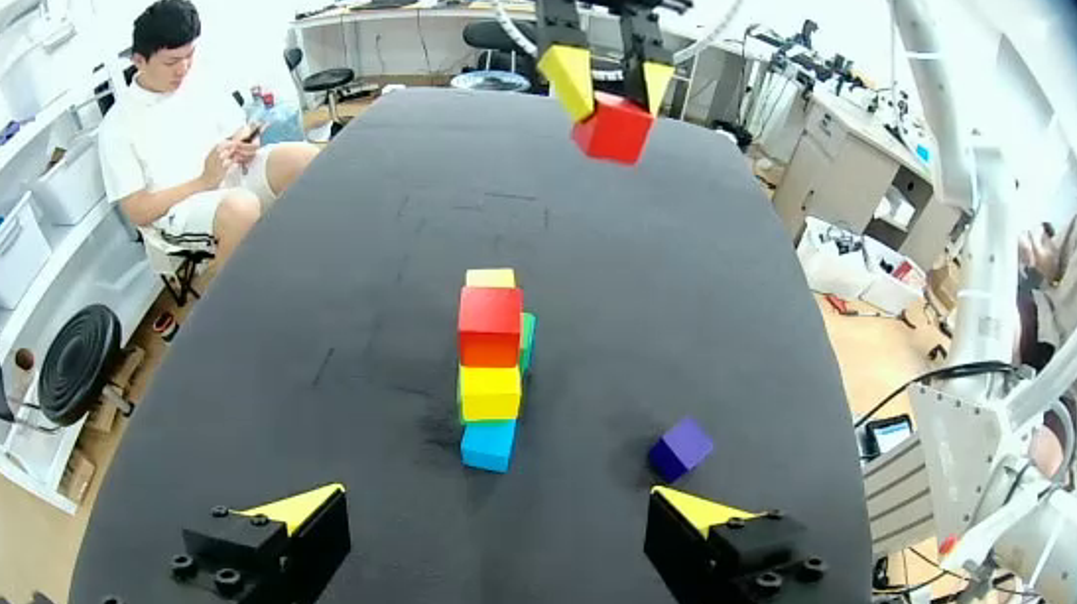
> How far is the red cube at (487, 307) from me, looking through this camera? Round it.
The camera is 8 inches from the red cube at (487, 307).
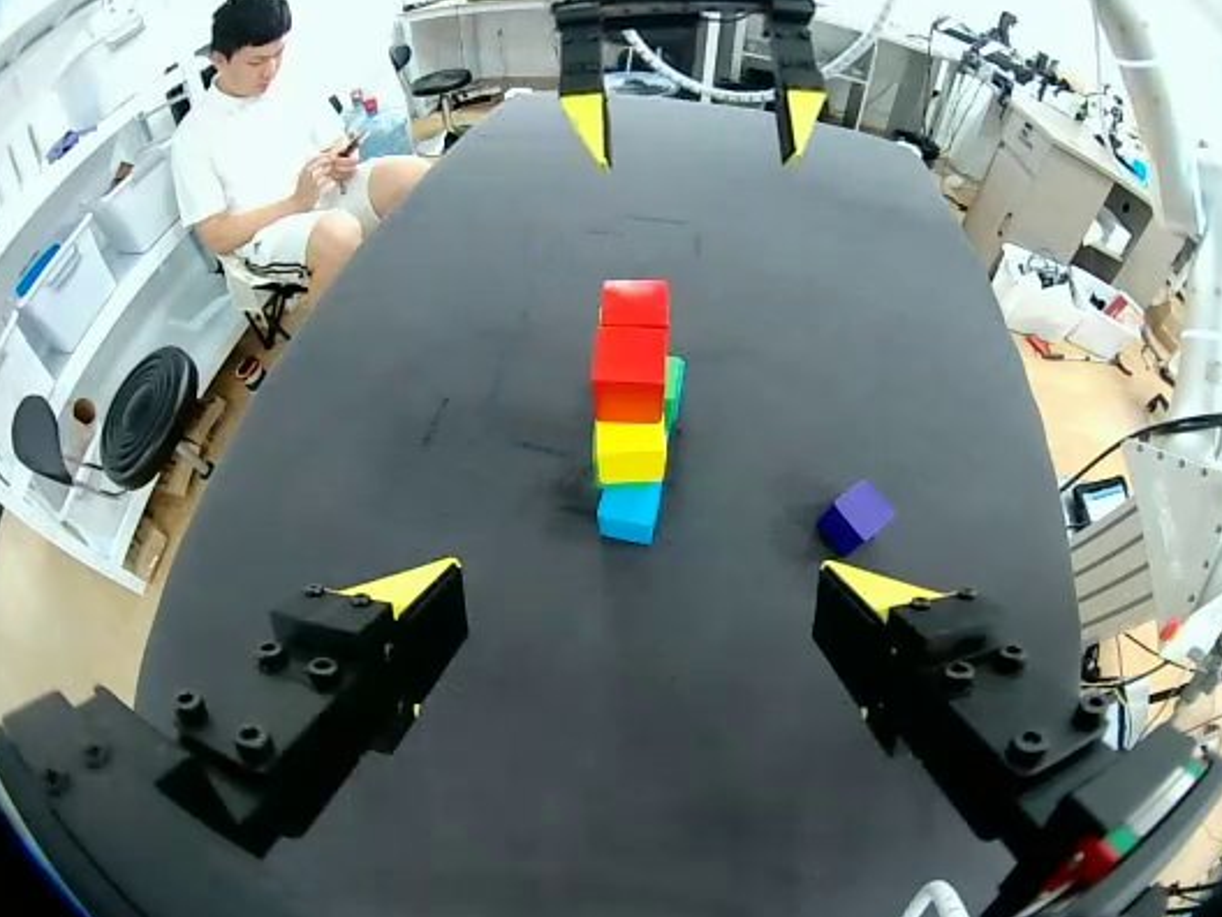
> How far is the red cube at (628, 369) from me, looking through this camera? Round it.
The camera is 8 inches from the red cube at (628, 369).
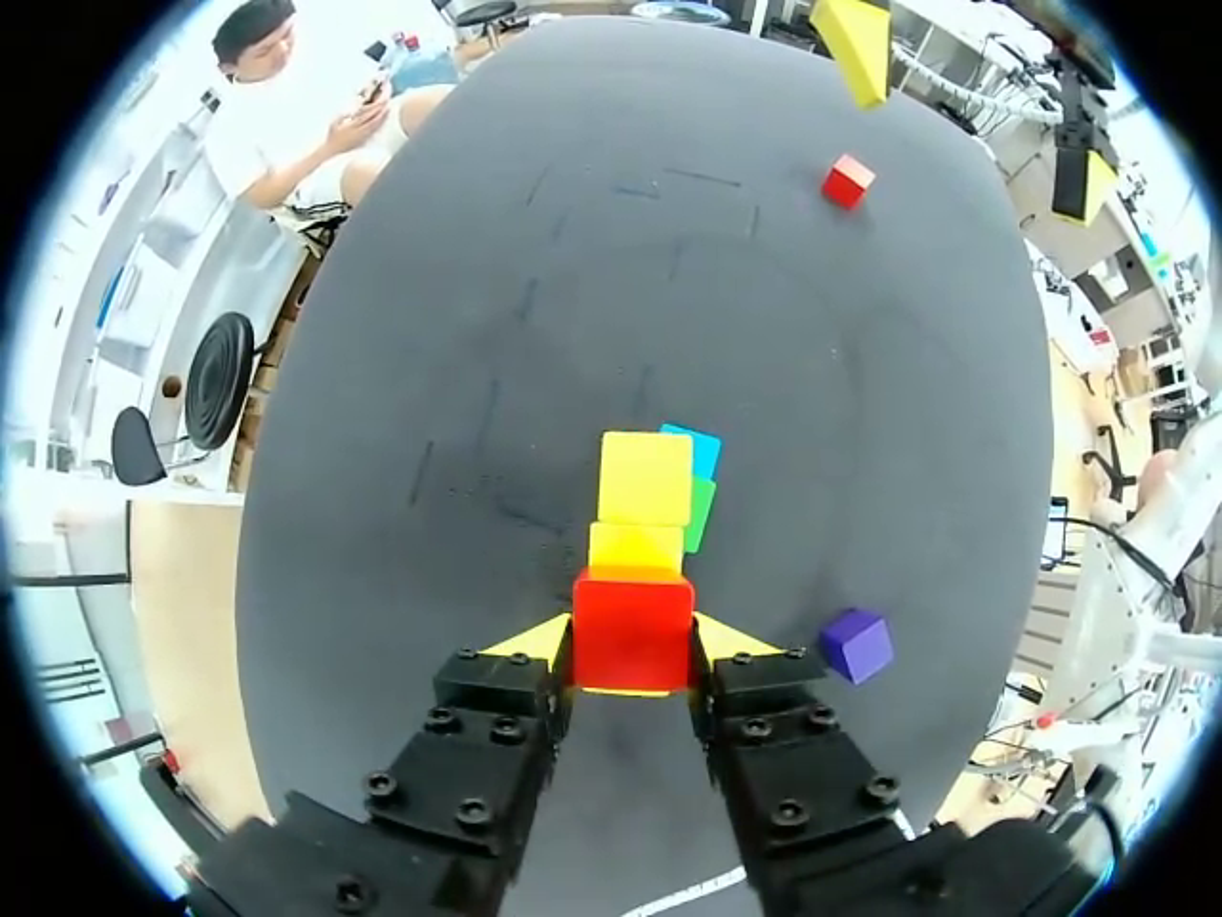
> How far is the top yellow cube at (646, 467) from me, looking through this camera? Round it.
The camera is 5 inches from the top yellow cube at (646, 467).
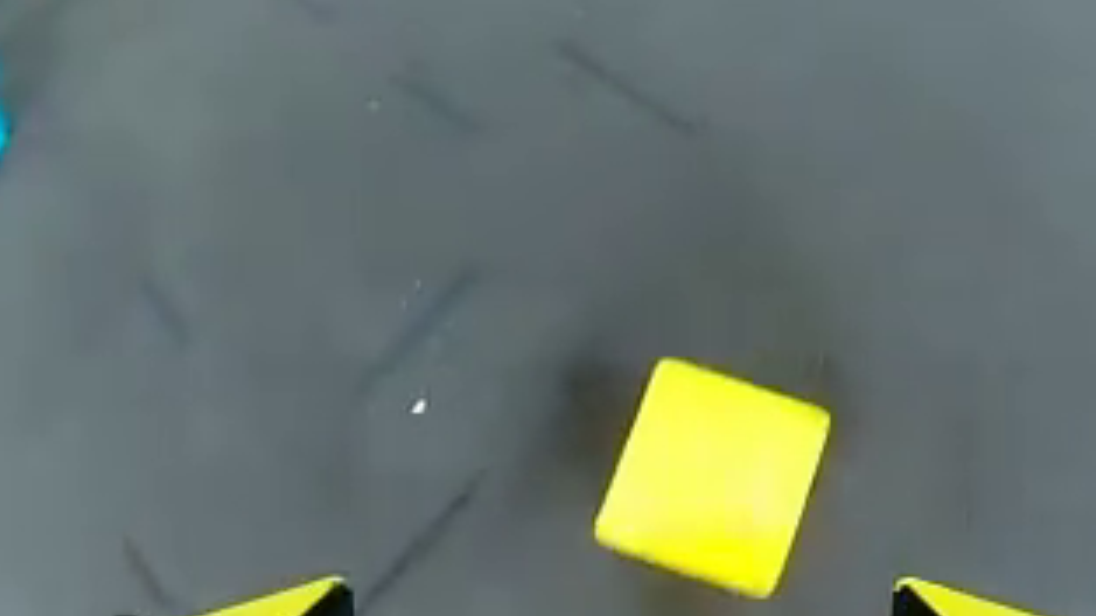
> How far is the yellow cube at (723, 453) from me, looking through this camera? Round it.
The camera is 4 inches from the yellow cube at (723, 453).
